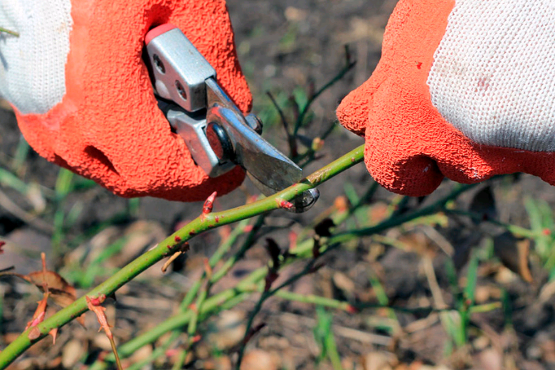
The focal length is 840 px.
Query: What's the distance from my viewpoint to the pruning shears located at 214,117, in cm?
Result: 38.9 centimetres or so.
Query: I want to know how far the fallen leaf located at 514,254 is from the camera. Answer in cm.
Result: The fallen leaf located at 514,254 sits about 50.1 centimetres away.
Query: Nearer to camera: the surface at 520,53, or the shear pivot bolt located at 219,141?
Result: The surface at 520,53, by the look of it.
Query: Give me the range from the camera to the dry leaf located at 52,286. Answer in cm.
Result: The depth is 41.8 centimetres.
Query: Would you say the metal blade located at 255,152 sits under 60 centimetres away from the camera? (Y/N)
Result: Y
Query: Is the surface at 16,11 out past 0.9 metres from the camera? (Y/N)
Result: N
